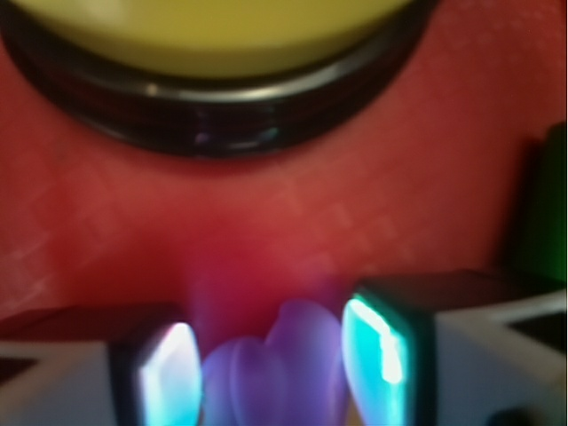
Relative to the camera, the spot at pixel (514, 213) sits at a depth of 8 cm.
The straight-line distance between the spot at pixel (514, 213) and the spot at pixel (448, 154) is 3 cm.
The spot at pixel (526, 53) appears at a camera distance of 8 cm.
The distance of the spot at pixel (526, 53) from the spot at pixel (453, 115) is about 4 cm.
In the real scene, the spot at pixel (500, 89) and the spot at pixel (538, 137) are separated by 2 cm, point to point.
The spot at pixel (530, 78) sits 8 cm from the camera.
